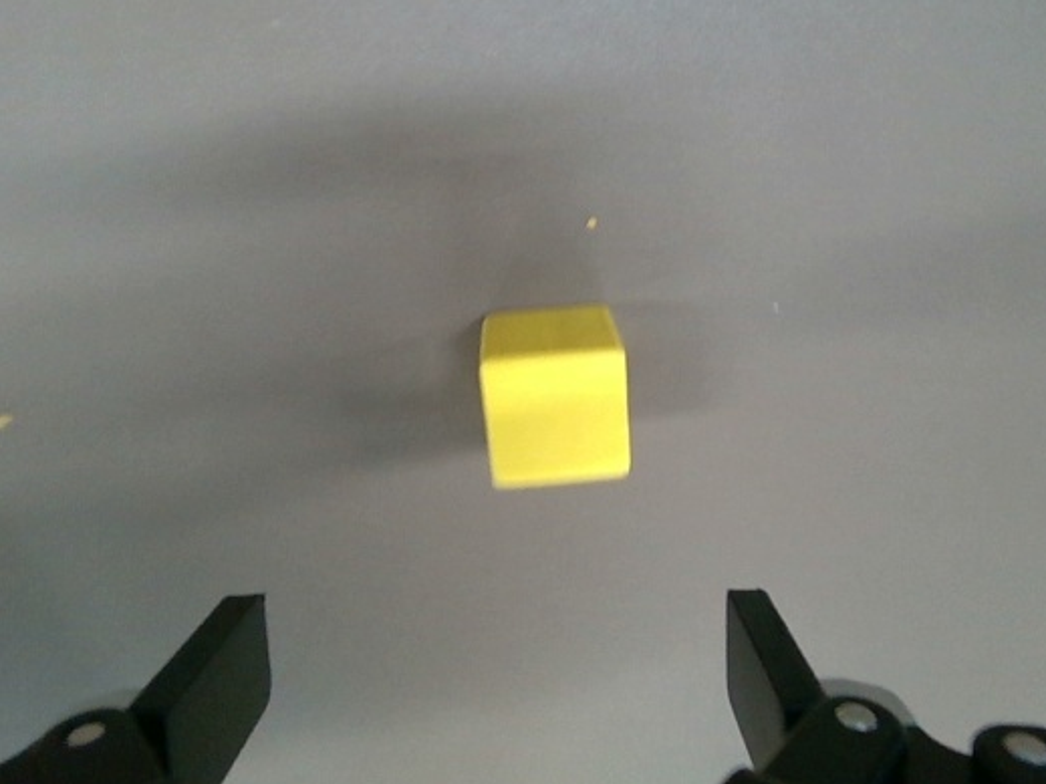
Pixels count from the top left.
How wide does the hand have to open to take the yellow block at column 555, row 396, in centimetres? Round it. Spell it out. five centimetres
Need depth of the yellow block at column 555, row 396 from the camera. Report lengths in centimetres. Round it. Spell it out. twenty-six centimetres
